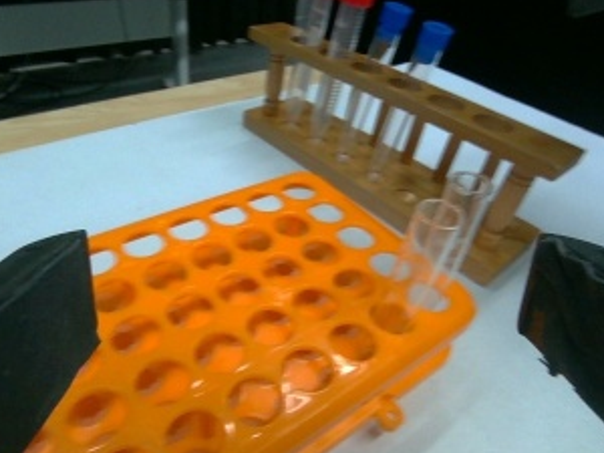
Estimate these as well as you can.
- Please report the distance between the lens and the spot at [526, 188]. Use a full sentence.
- Relative to the camera, the spot at [526, 188] sits at a depth of 24.5 cm.
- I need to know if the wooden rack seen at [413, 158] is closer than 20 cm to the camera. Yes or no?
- no
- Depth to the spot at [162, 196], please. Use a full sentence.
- In camera coordinates, the spot at [162, 196] has a depth of 29.5 cm.
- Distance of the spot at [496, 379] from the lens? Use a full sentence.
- Looking through the camera, the spot at [496, 379] is about 22.2 cm away.
